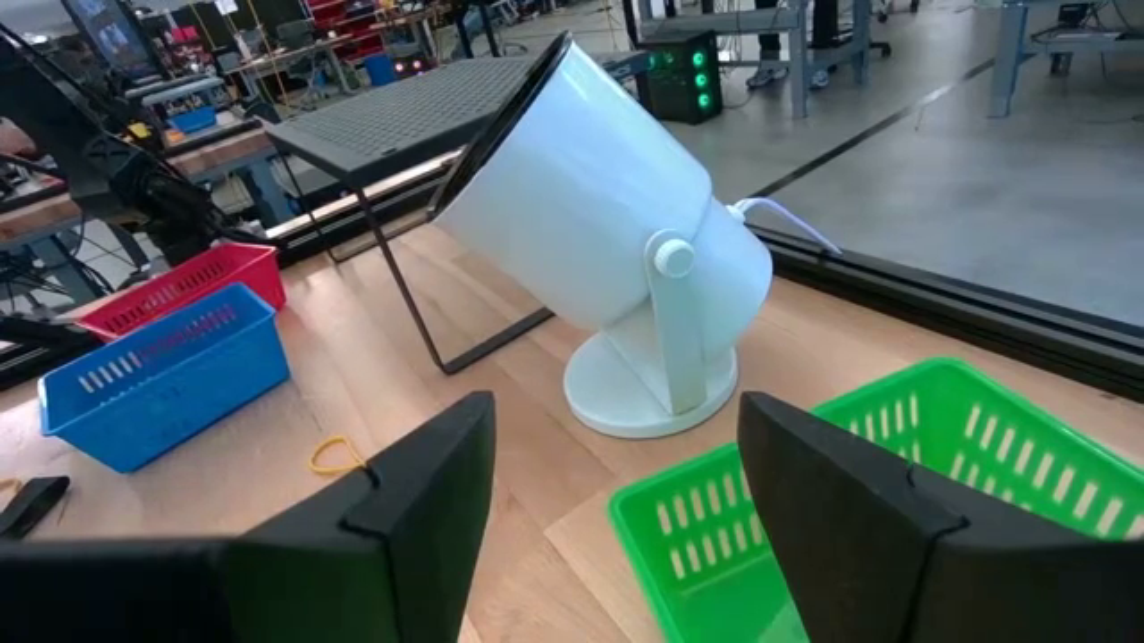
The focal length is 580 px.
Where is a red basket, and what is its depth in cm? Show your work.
Pixel: (176, 284)
Opposite edges: (107, 304), (277, 272)
Size in the image = sqrt((277 - 107)**2 + (304 - 272)**2) = 173 px
Physical size ~ 16.1 cm
Depth = focal length * physical size / size in the image = 580 * 16.1 / 173 = 54.0 cm
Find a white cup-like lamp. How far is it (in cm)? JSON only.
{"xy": [574, 199], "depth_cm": 23.5}
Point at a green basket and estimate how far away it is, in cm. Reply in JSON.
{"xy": [935, 411], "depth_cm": 23.5}
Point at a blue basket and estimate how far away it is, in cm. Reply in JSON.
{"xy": [149, 390], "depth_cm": 38.4}
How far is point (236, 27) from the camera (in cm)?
357.3
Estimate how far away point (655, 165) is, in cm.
24.6
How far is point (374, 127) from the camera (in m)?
0.416
